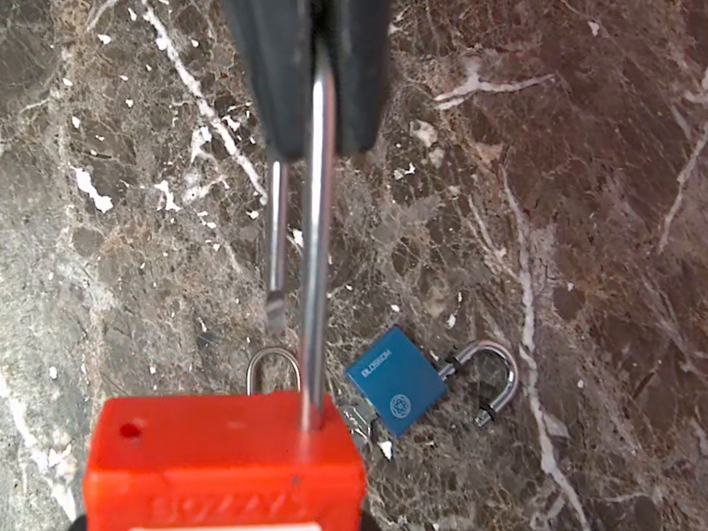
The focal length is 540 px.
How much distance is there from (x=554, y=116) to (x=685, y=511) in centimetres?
19.4

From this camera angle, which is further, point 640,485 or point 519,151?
point 519,151

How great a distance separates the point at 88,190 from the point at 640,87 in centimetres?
32.2

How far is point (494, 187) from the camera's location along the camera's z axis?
33.0cm

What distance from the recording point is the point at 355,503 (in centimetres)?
8.1

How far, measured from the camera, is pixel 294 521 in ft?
0.258

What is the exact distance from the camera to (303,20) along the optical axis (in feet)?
0.218

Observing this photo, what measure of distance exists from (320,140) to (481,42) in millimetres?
306

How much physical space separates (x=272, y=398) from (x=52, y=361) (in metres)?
0.225

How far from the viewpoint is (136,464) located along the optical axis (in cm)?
7.1

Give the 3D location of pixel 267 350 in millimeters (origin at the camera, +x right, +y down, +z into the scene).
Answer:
(-46, 41, 283)

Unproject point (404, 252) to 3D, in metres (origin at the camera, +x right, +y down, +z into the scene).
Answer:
(0.024, -0.007, 0.312)

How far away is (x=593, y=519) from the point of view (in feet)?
0.992

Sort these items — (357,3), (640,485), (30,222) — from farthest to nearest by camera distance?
(640,485) → (30,222) → (357,3)

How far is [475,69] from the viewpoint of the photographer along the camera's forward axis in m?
0.344

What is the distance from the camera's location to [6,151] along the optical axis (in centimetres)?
27.8

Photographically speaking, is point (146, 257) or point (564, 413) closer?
point (146, 257)

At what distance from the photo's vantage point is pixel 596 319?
12.77 inches

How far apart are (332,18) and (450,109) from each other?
0.911 ft

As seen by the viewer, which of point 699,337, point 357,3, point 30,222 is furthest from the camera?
point 699,337

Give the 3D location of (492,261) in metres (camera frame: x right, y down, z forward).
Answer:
(0.069, -0.003, 0.321)

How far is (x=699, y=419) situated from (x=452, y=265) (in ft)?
0.434
